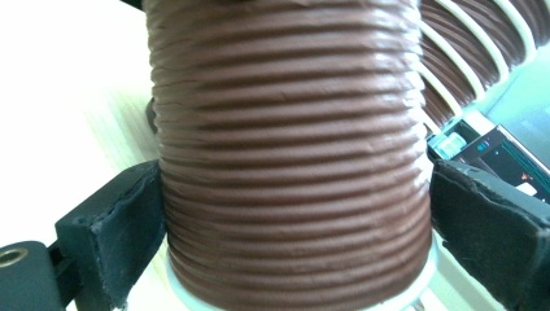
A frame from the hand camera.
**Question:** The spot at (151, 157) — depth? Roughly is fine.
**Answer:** 22 cm

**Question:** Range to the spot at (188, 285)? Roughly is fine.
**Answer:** 7 cm

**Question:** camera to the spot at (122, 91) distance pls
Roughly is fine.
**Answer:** 25 cm

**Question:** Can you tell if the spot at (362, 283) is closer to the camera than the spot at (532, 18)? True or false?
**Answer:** true

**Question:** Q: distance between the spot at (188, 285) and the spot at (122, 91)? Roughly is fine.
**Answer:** 23 cm

